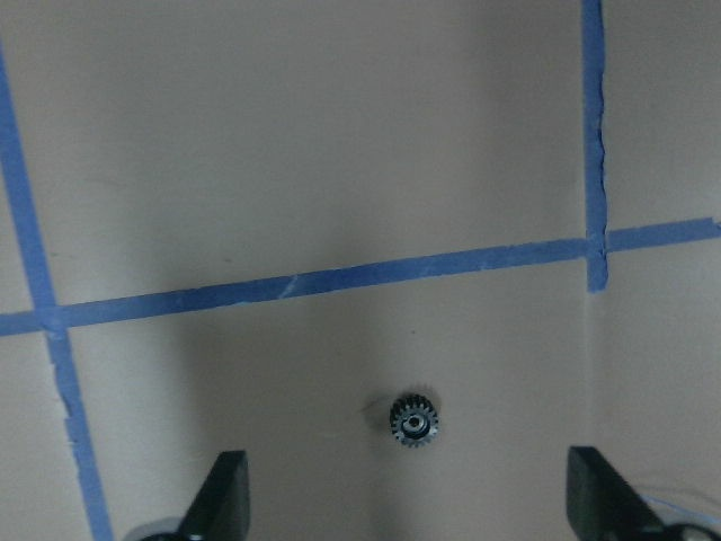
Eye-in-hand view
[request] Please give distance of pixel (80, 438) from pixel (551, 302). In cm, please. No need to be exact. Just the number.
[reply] 21
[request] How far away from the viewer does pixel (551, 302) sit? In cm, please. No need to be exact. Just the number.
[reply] 23
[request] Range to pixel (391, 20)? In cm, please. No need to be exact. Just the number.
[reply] 20
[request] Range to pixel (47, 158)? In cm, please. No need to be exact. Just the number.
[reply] 20
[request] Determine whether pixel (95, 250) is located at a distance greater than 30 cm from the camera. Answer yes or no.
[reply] no
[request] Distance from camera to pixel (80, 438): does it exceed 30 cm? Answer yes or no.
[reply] no
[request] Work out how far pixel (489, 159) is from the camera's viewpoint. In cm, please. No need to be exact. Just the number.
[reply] 21
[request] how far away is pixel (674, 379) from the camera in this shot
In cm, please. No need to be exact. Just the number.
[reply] 24
